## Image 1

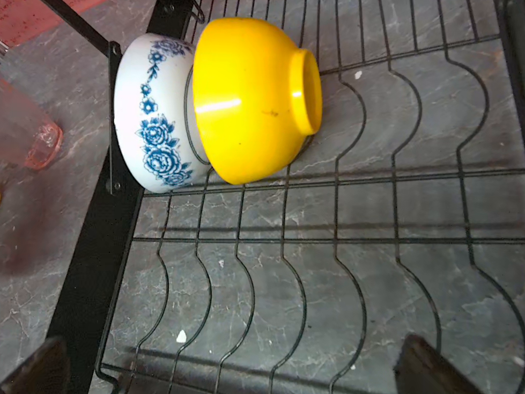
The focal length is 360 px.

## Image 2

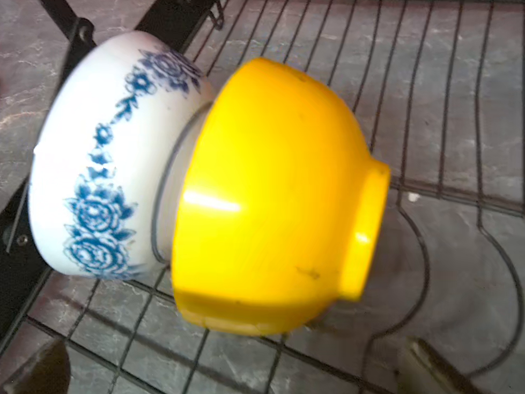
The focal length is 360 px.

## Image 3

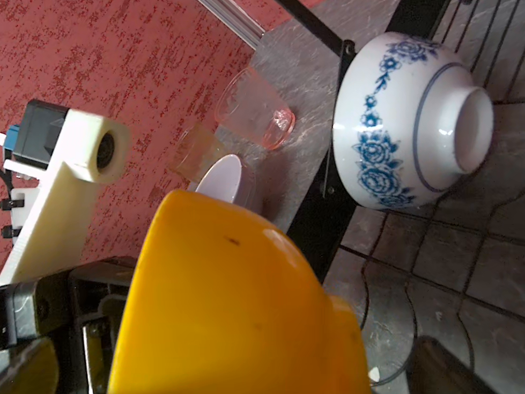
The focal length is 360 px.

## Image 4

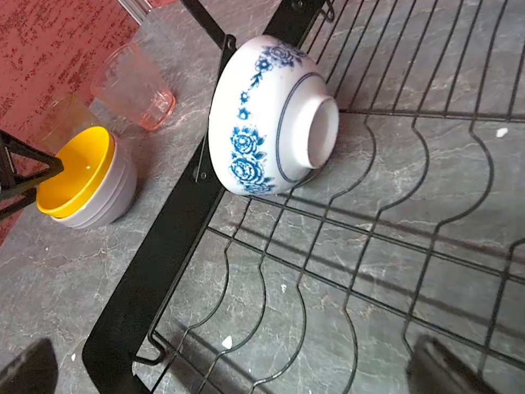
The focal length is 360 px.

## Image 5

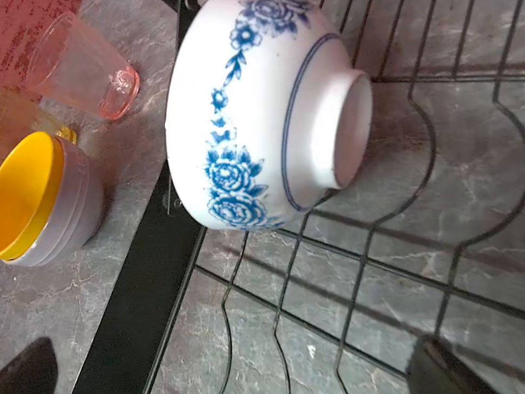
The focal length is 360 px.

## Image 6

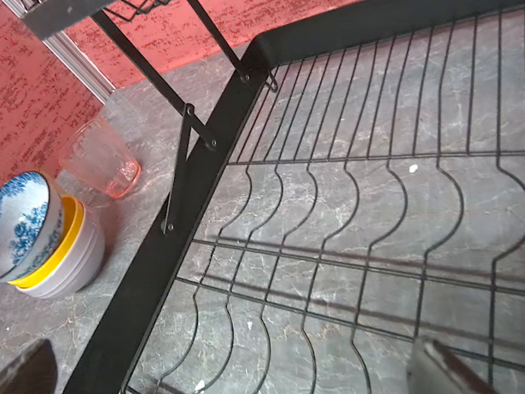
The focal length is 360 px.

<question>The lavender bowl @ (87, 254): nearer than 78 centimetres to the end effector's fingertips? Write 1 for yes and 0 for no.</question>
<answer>1</answer>
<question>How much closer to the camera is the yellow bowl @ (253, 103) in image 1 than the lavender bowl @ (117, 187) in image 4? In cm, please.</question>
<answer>19.7 centimetres.</answer>
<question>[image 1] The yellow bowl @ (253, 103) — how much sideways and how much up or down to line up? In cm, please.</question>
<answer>Right 1.8 centimetres; up 1.8 centimetres.</answer>
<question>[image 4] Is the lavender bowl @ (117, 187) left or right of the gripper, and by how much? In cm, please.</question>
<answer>Left 11.9 centimetres.</answer>
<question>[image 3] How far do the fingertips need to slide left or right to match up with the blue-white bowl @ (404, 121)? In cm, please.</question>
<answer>Right 10.3 centimetres.</answer>
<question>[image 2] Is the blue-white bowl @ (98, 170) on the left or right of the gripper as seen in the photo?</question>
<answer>Left.</answer>
